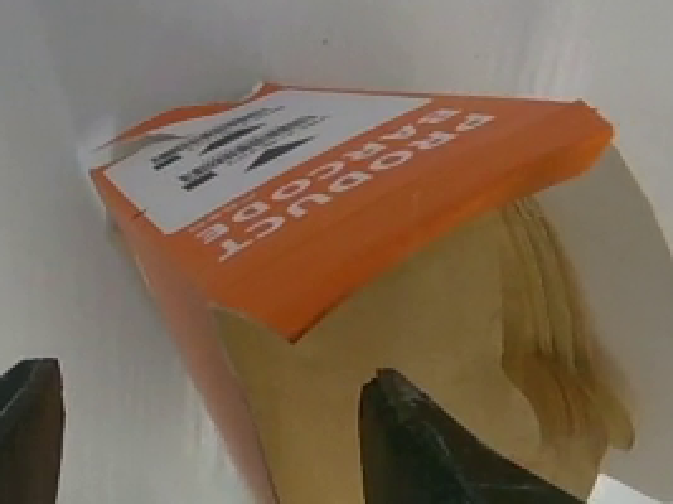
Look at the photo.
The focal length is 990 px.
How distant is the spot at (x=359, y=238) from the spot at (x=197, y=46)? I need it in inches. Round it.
roughly 5 inches
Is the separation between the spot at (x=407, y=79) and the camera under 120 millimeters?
no
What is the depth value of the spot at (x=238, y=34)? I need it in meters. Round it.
roughly 0.24 meters
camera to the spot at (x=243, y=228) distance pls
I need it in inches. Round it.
roughly 5 inches
